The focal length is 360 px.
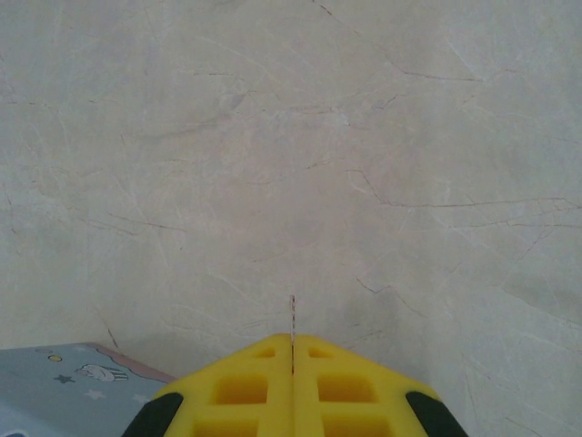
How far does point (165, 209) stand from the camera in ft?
0.605

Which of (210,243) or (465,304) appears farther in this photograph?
(210,243)

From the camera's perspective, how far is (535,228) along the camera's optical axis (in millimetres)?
147

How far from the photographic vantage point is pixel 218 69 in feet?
0.663

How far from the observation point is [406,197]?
16.2cm

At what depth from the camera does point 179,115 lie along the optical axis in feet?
0.653

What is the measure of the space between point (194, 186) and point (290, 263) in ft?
0.215

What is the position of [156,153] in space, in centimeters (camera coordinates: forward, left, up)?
(19.5, 7.1, 3.6)

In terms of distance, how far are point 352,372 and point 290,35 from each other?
18.5cm

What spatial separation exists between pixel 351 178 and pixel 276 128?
0.156ft

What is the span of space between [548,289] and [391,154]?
0.279 feet

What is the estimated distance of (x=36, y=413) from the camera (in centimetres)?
9.6

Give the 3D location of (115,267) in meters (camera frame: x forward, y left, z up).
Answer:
(0.181, 0.087, -0.024)

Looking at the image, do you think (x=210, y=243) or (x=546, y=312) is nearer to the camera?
(x=546, y=312)

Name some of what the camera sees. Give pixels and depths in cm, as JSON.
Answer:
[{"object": "key", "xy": [293, 319], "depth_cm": 15.5}]

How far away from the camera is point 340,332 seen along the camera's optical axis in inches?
5.97

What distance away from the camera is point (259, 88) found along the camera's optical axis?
193 millimetres
